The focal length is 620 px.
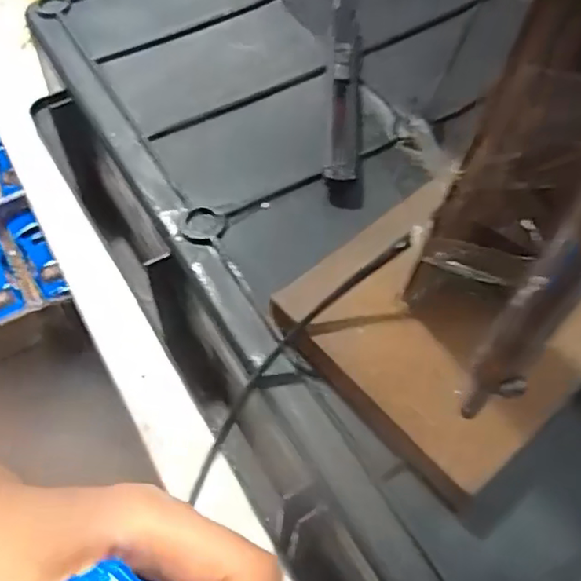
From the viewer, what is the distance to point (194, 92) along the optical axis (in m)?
0.33

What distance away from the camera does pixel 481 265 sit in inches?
8.50

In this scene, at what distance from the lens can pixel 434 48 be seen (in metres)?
0.35

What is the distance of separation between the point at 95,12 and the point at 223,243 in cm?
18.9

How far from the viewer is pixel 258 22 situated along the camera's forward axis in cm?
36.4

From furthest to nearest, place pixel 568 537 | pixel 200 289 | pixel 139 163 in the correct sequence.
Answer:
pixel 139 163
pixel 200 289
pixel 568 537

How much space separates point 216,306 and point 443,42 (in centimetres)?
20.7

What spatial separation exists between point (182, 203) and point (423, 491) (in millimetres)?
163

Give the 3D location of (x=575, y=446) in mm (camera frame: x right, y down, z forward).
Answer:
(104, 57, 230)

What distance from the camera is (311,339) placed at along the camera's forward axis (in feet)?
0.76

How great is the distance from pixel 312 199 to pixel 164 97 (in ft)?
0.33

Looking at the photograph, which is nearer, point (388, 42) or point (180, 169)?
point (180, 169)

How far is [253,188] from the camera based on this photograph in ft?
0.96

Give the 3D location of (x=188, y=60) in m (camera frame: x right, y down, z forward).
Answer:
(-0.057, -0.128, 0.346)

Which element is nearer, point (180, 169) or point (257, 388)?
point (257, 388)

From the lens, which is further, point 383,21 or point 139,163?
point 383,21

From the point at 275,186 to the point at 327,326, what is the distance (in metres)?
0.09

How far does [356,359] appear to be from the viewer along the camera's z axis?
0.23 meters

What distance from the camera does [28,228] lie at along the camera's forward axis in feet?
2.16

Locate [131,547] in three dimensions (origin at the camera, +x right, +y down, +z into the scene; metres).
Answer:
(-0.043, 0.069, 0.162)

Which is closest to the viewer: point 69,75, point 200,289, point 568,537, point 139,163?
point 568,537

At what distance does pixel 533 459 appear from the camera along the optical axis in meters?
0.23

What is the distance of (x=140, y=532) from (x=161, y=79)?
249mm
